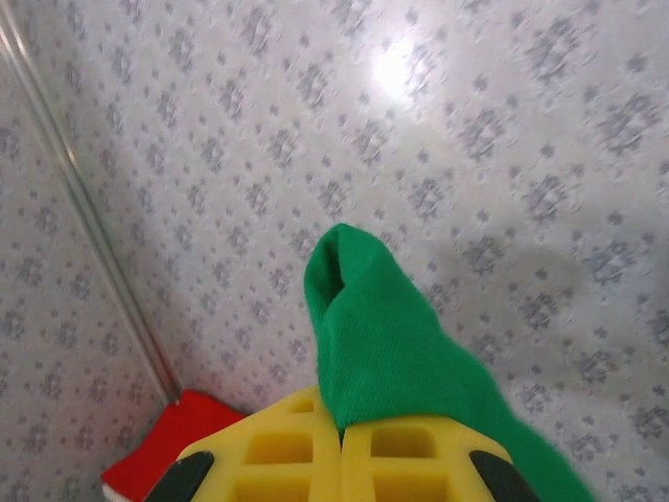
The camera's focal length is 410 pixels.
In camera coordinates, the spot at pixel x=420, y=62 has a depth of 384 millimetres.
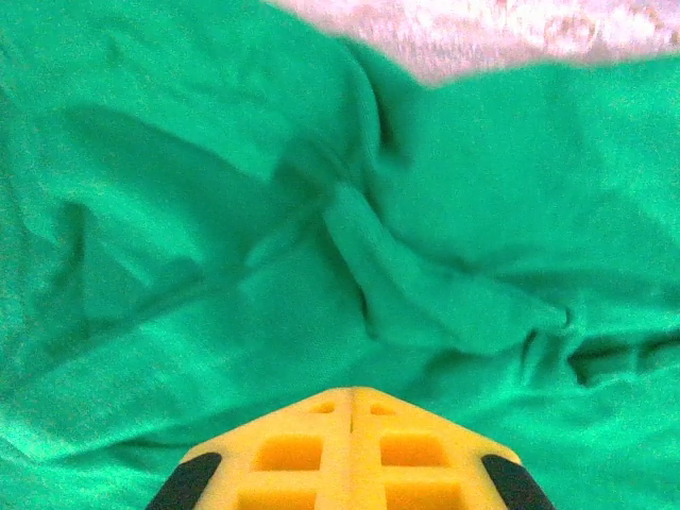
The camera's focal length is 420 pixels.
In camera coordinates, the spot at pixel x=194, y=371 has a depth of 143 millimetres.
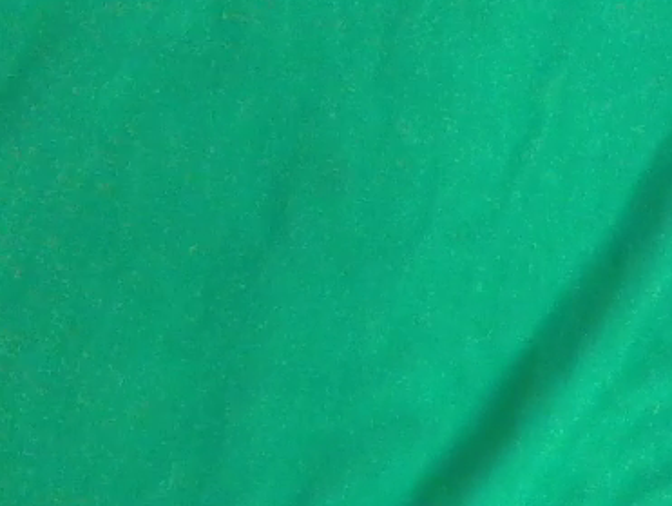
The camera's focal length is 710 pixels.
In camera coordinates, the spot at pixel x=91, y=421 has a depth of 182 millimetres.
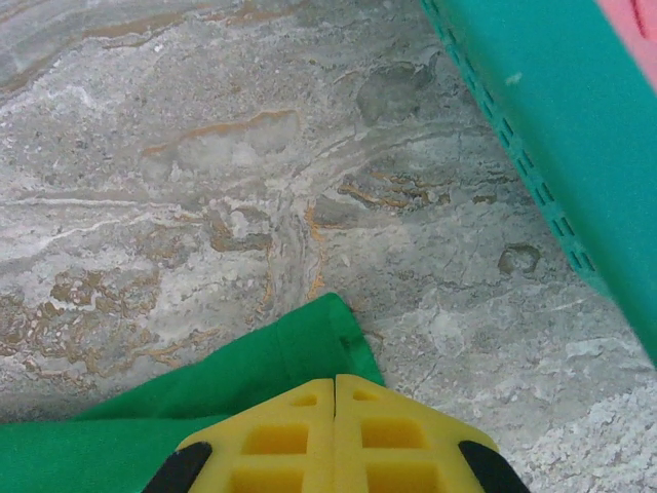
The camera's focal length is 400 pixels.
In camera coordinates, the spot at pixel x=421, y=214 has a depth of 147 millimetres.
